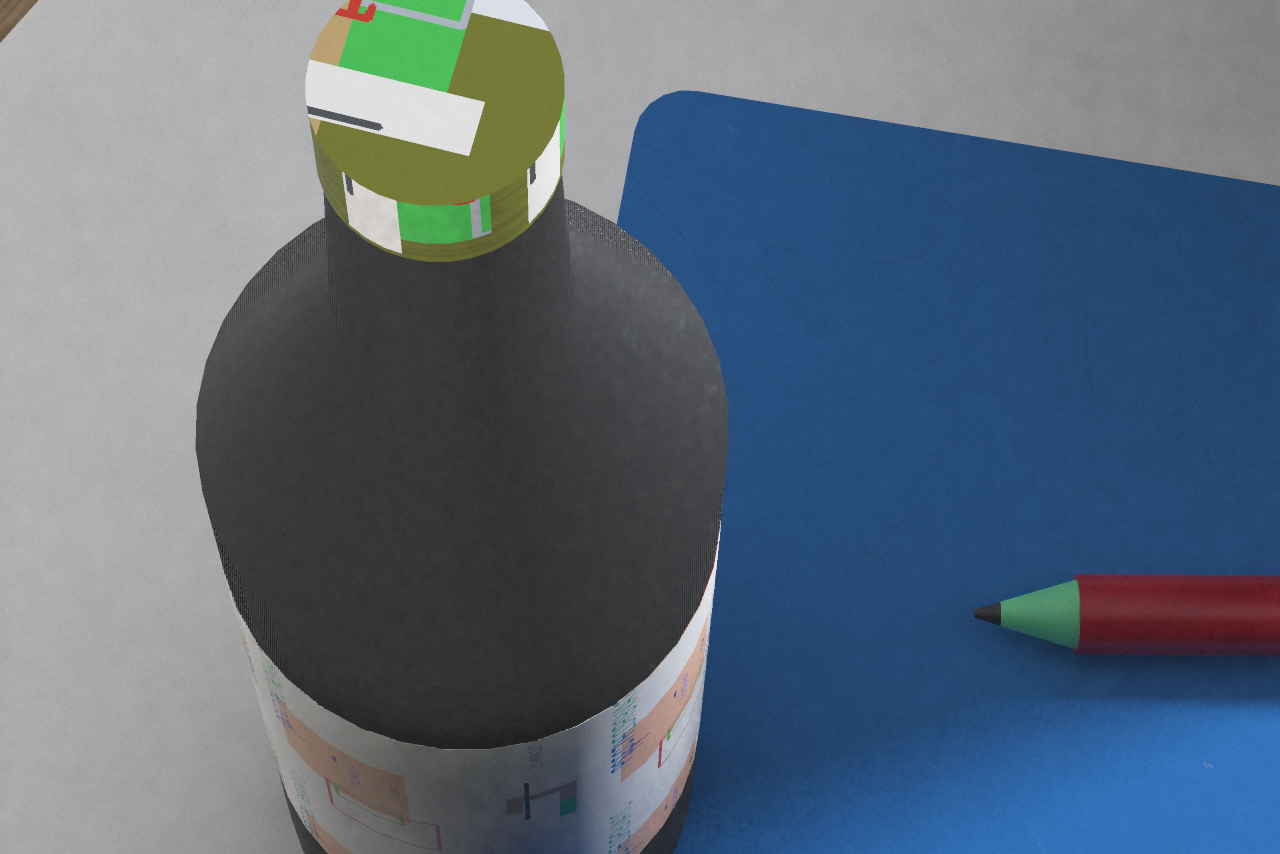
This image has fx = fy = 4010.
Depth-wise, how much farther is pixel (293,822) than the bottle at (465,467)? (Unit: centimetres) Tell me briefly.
About 20.9cm.

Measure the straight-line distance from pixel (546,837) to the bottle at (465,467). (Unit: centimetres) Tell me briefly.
Straight line: 13.8cm.

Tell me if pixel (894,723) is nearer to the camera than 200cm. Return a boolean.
True

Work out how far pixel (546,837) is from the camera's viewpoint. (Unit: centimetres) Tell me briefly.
Looks like 65.0cm.

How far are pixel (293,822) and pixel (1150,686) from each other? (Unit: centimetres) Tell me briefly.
My estimate is 16.2cm.

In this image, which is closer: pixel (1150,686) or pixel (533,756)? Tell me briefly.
Pixel (533,756) is in front.

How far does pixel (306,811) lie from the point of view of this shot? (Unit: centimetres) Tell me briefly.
Roughly 68.4cm from the viewpoint.

